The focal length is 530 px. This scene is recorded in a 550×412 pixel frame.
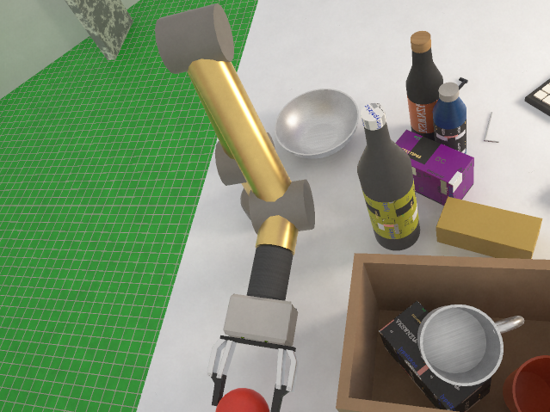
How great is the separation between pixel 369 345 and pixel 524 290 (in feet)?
0.712

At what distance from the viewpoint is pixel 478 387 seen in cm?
65.8

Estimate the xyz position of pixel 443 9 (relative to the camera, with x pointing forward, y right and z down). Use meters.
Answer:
(1.152, 0.367, -0.427)

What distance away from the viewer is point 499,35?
106.6 cm

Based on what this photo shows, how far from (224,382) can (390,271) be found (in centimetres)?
27.6

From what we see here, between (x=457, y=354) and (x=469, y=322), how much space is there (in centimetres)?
4.3

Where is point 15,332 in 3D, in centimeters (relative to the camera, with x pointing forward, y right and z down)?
(213.4, -104.9, 51.0)

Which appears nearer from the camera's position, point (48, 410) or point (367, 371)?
point (367, 371)

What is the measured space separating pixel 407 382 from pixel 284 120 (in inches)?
21.56

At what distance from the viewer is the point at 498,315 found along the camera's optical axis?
763 mm

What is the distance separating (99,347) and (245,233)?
49.55 inches

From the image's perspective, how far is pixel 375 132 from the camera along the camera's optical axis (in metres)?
0.669

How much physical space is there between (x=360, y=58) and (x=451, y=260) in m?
0.619

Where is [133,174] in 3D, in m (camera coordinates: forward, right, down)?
(2.425, -0.647, -0.146)

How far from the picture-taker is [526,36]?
1.045 metres

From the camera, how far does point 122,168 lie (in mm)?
2468

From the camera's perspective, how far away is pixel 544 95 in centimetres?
93.9

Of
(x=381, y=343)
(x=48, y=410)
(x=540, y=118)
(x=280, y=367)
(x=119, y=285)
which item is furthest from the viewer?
(x=119, y=285)

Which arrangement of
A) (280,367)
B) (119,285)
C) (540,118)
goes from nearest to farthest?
(280,367) < (540,118) < (119,285)

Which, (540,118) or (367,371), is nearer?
(367,371)

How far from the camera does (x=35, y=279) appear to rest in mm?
2255

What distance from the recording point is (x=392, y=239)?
33.41 inches
